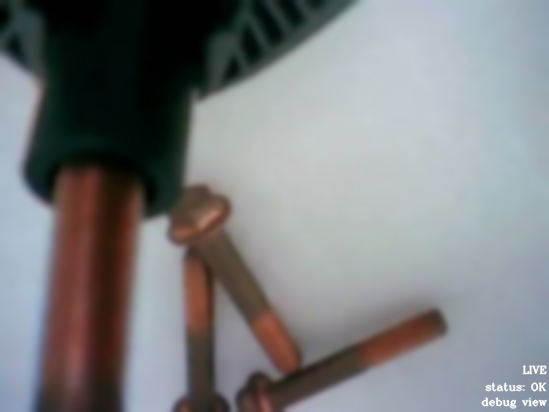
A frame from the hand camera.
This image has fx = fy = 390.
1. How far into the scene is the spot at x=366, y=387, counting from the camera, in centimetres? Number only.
20.3
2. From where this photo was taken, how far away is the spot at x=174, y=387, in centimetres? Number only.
19.6
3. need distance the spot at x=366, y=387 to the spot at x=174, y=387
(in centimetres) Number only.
9.8
